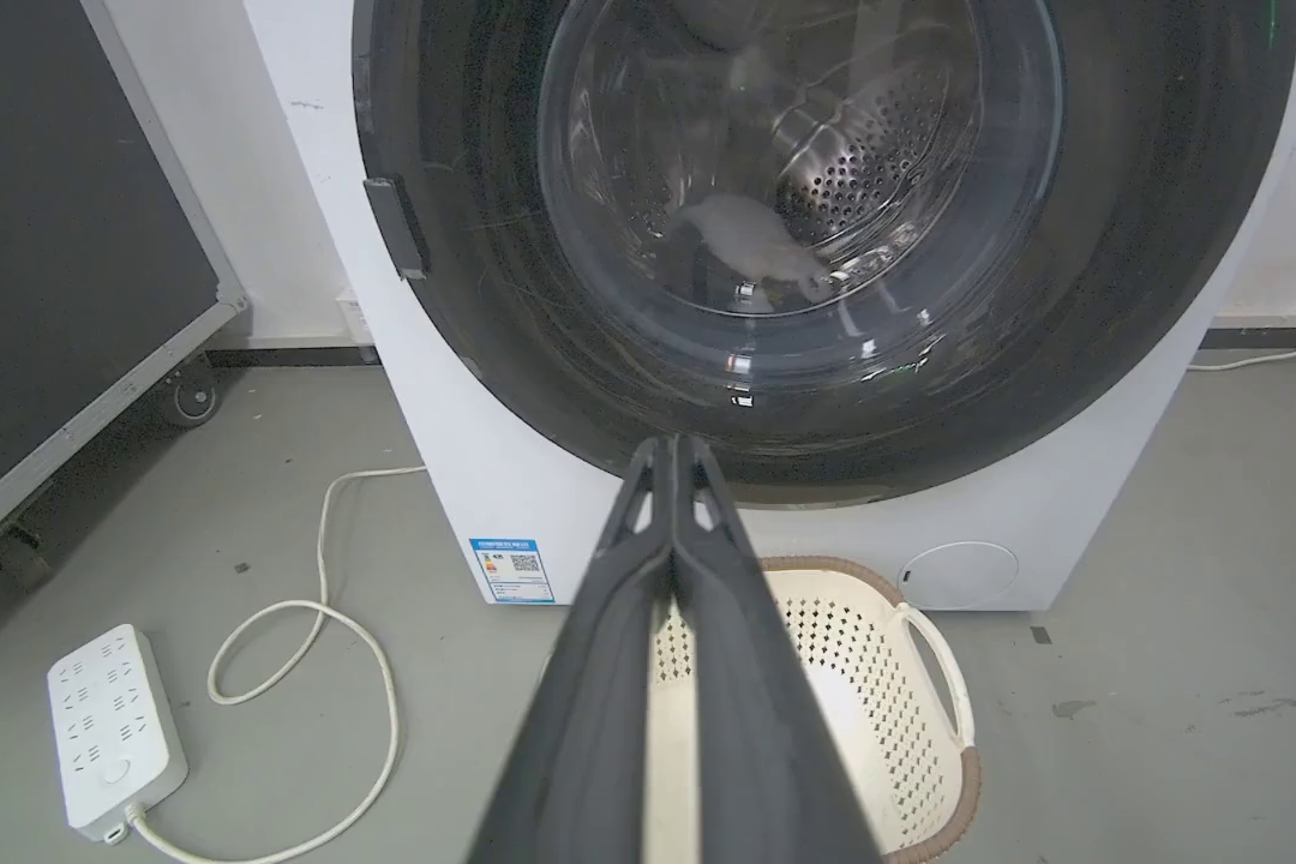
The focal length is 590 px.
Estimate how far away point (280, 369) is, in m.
1.186
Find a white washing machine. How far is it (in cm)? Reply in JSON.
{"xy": [832, 232], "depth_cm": 41.3}
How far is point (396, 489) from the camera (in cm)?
87.5
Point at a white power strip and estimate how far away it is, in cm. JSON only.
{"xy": [117, 739], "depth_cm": 56.5}
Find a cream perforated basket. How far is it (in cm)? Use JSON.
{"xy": [906, 751], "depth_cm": 47.7}
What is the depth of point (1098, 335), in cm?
34.9
